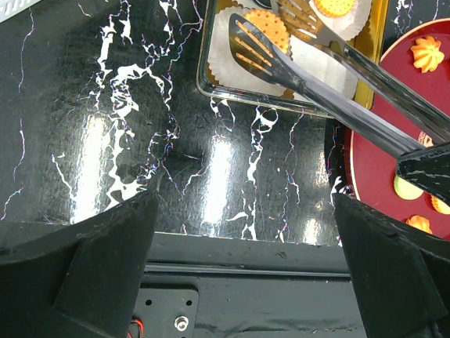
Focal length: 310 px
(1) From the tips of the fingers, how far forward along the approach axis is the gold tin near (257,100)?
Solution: 0.145 meters along the approach axis.
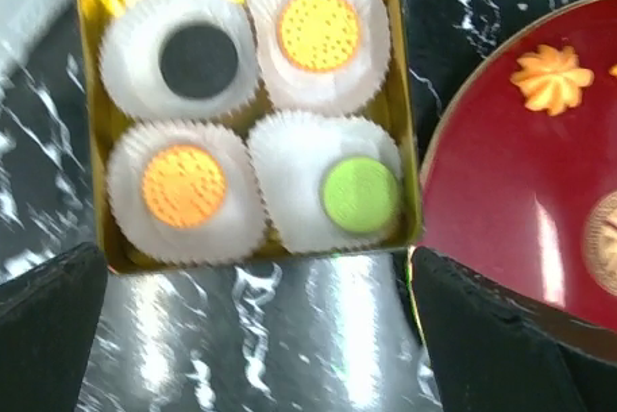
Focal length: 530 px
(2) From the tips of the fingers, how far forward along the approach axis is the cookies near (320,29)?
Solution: 0.190 meters along the approach axis.
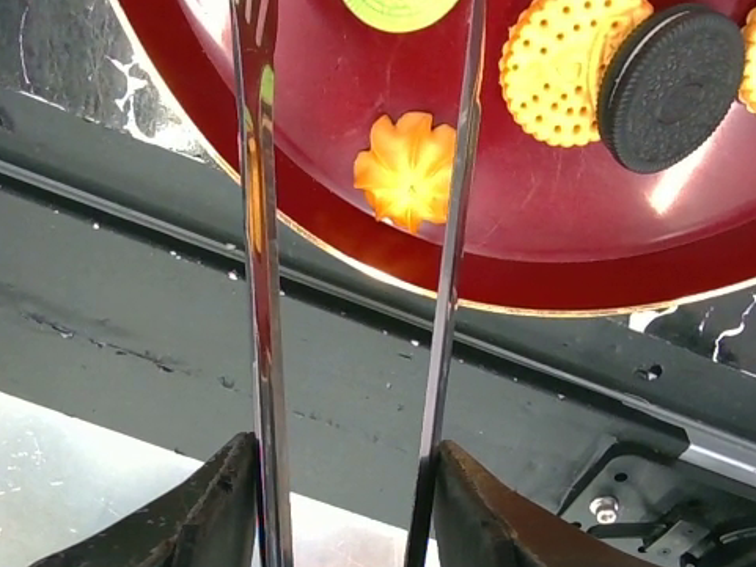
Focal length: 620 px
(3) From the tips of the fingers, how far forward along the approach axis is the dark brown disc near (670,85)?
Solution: 0.097 meters along the approach axis.
